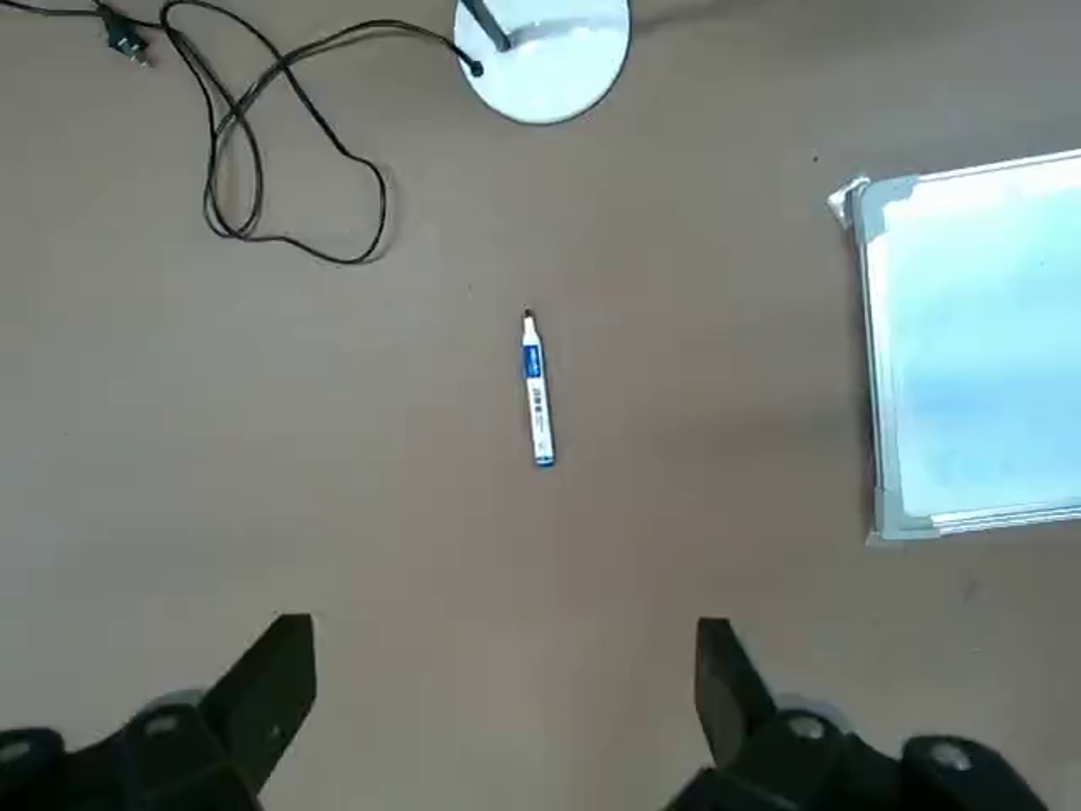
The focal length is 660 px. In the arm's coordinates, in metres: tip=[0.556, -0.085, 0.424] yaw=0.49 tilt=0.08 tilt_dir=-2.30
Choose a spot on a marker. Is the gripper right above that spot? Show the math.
Marker: at (531, 342)
Where the gripper would land: (579, 398)
Gap right in the picture: about -0.041 m
Gap up in the picture: about 0.049 m
Picture right, in the arm's axes = (cos(yaw), sin(yaw)) = (cos(0.49), sin(0.49)) = (0.882, 0.471)
Picture up, in the arm's axes = (-sin(yaw), cos(yaw)) = (-0.471, 0.882)
Move = gap right * picture right + gap up * picture up = -0.041 * (0.882, 0.471) + 0.049 * (-0.471, 0.882) = (-0.059, 0.024) m
Target = tip + move = (0.556, -0.085) + (-0.059, 0.024) = (0.497, -0.061) m
Length of the move = sqrt((-0.059)^2 + 0.024^2) = 0.064 m
Lined up (within 0.02 m)? 0.064 >= 0.02, so no
